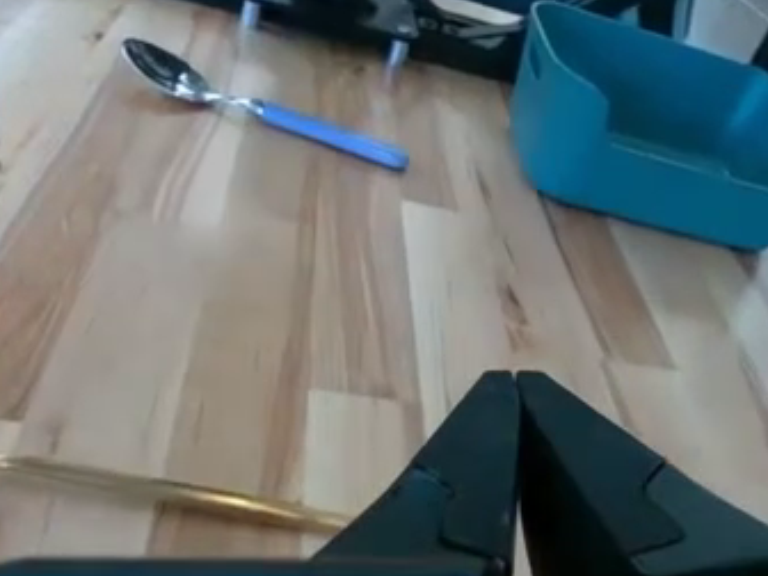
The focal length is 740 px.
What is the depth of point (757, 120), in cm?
52.8
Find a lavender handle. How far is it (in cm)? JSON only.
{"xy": [382, 154], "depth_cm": 42.2}
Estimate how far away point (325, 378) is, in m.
0.282
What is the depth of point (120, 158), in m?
0.350
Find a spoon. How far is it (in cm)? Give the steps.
Position in the image: (158, 65)
Opposite edges: (124, 54), (400, 170)
Size in pixels = √((400 − 124)² + (170 − 54)²) = 299 px
Actual size ≈ 16.3 cm
Distance = focal length × actual size / size in pixels = 740 × 16.3 / 299 = 40.3 cm
